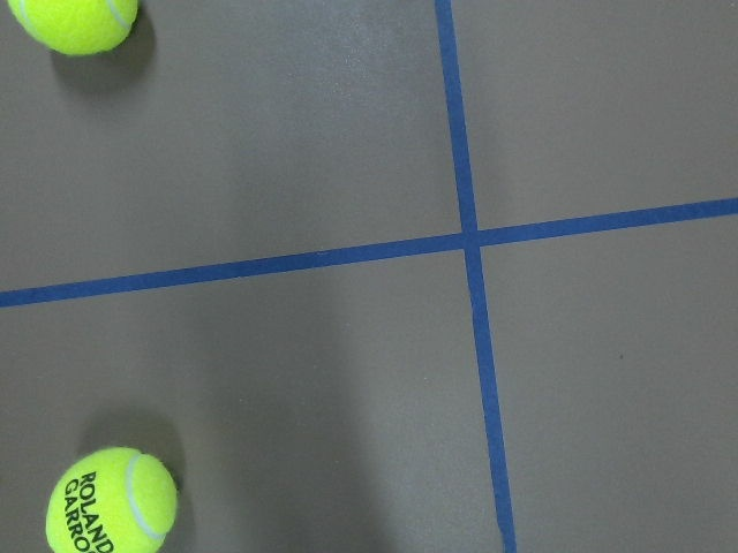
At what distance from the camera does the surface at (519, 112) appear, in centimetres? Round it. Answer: Roughly 33 centimetres.
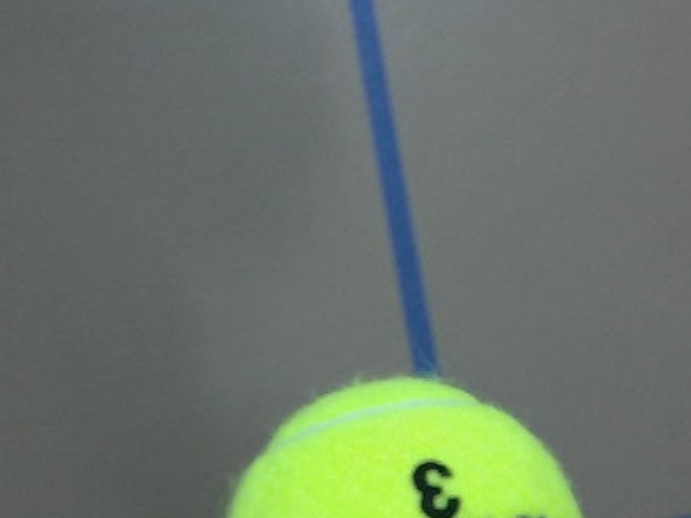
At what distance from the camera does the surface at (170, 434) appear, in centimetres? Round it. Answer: Roughly 31 centimetres.
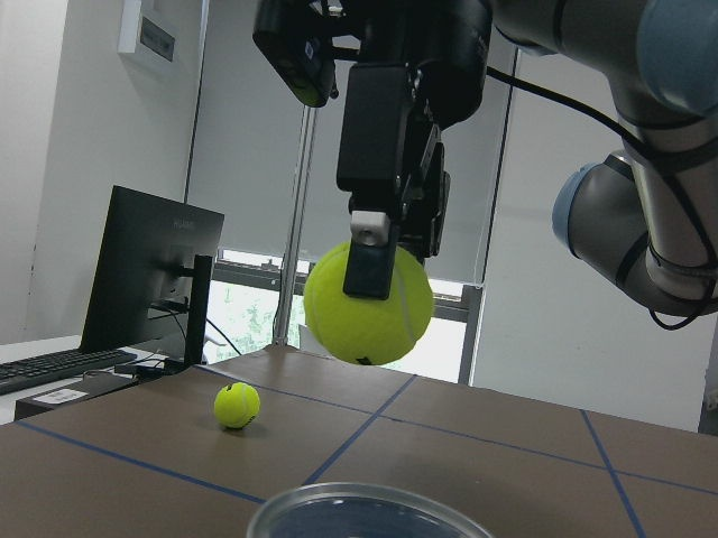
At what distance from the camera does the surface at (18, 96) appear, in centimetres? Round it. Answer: Roughly 206 centimetres.
